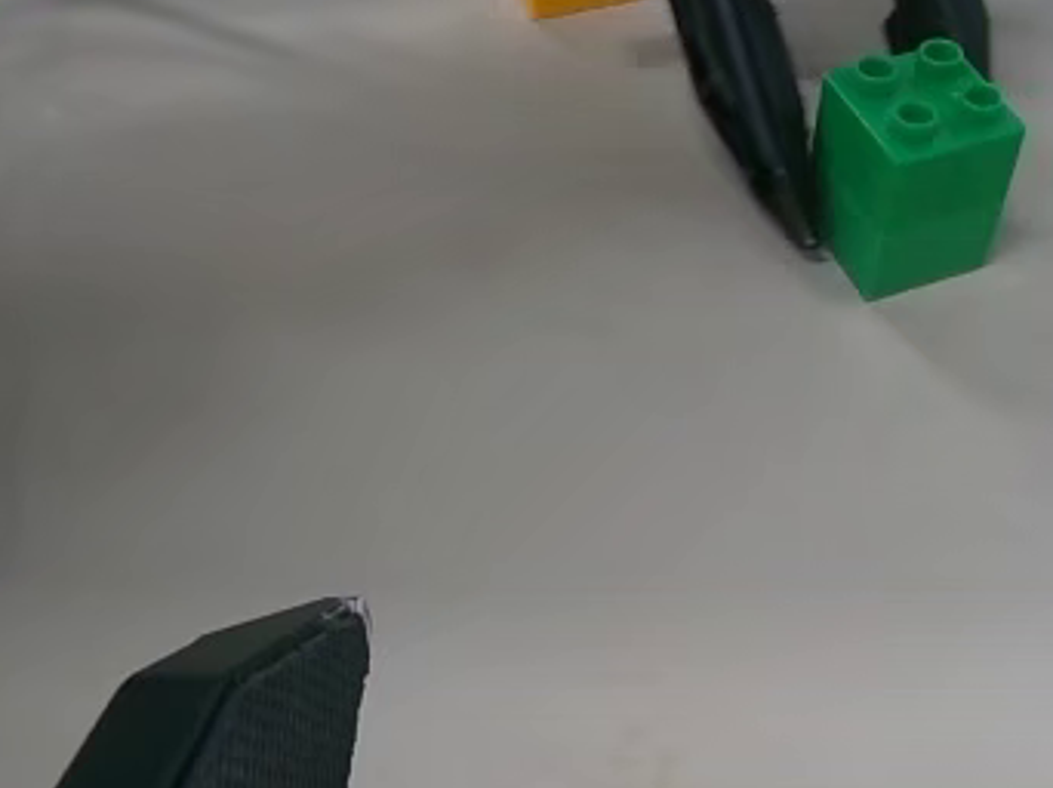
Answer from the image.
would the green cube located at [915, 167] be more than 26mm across Yes.
